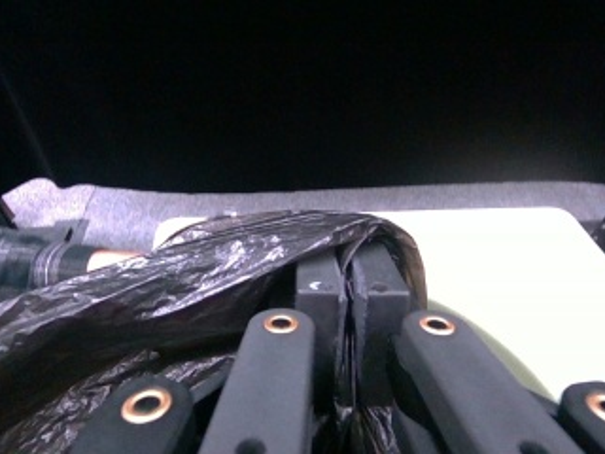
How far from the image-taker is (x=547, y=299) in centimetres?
49.3

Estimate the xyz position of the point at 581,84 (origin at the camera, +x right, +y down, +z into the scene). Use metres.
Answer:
(0.781, -0.401, 1.163)

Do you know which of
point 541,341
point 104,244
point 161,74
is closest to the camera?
point 541,341

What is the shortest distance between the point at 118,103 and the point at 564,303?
1.14m

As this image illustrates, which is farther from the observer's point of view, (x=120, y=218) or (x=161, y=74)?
(x=120, y=218)

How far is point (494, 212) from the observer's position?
0.61 meters

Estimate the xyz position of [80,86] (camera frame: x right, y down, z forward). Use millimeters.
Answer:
(-609, -386, 1104)

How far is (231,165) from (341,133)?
1.157 ft

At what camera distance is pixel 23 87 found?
1106 mm

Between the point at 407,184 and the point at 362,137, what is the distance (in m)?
0.25

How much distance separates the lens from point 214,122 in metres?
1.18

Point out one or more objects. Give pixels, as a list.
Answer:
- black plastic bag (127, 284)

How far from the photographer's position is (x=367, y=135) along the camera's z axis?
1232mm

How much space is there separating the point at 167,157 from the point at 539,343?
111.0 cm

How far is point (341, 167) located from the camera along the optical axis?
1305mm

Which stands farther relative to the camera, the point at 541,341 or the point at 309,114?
the point at 309,114

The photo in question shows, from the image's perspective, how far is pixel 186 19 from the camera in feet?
3.28

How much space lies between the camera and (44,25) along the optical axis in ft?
3.28
